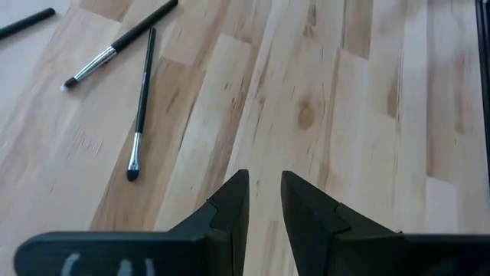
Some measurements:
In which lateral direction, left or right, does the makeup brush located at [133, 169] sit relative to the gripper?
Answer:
left
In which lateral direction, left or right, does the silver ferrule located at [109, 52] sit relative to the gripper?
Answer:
left
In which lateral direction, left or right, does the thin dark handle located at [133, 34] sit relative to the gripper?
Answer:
left
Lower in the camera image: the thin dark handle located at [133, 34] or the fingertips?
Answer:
the fingertips
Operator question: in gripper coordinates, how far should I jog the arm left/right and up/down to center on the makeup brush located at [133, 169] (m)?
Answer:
0.101 left, 0.034 down
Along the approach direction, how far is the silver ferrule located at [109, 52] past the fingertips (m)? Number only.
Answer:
0.132
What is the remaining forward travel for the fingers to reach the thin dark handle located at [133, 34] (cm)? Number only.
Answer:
14.8
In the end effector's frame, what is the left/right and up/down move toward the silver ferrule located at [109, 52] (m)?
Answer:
0.131 left, 0.054 up
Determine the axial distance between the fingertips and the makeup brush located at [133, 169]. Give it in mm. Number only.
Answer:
80
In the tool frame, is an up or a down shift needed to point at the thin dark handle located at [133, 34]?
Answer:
up
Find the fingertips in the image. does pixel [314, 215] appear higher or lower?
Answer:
lower
